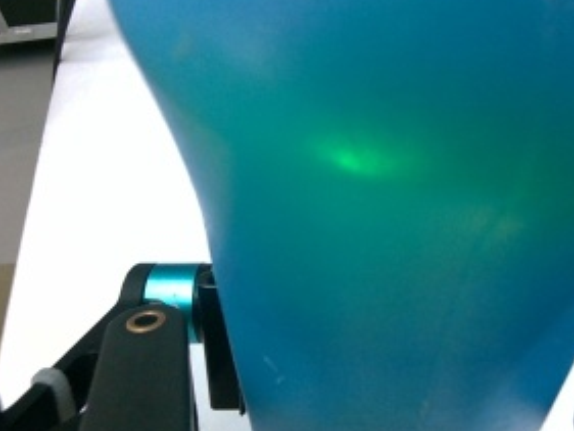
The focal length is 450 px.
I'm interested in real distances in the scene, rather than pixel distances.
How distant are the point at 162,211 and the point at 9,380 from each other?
0.104 meters

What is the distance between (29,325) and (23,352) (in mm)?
13

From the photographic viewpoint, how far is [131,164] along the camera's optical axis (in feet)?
0.934

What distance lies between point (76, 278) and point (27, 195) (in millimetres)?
1227

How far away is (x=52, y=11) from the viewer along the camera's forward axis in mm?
1682

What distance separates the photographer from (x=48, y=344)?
198 mm

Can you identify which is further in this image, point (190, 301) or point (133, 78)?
point (133, 78)

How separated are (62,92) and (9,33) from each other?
1.683m

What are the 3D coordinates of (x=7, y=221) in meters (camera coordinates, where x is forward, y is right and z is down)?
(1.203, -0.725, 0.016)

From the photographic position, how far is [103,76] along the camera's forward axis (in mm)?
374

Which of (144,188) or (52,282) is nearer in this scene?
(52,282)

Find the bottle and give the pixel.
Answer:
(417, 174)

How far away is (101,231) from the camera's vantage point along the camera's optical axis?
0.244m

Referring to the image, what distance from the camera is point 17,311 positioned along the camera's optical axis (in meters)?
0.211

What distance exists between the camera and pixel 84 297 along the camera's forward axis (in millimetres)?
214

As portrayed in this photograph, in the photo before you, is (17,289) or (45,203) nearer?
(17,289)

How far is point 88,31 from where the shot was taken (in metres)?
0.447

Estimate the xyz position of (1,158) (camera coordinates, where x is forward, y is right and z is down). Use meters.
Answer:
(1.411, -0.870, -0.175)
